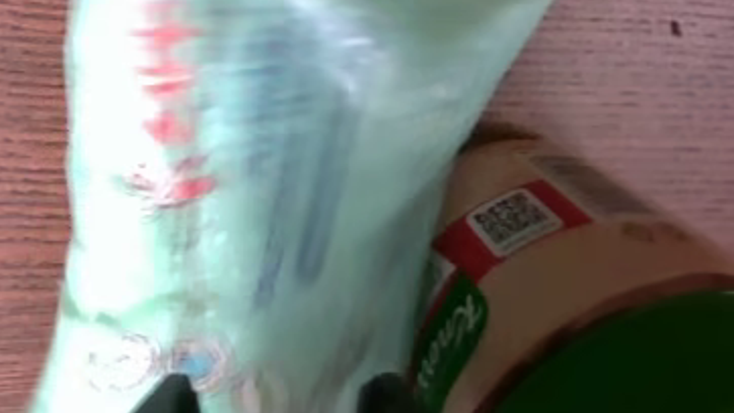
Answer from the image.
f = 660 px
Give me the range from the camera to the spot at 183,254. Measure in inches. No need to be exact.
4 inches, roughly.
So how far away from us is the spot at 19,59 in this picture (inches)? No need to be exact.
It's roughly 5 inches from the lens.
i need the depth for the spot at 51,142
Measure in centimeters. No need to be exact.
13 centimeters from the camera.
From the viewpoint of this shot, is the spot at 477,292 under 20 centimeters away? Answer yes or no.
yes
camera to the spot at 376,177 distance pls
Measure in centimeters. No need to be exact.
That's 12 centimeters.
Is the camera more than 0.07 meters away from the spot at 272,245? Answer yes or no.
yes
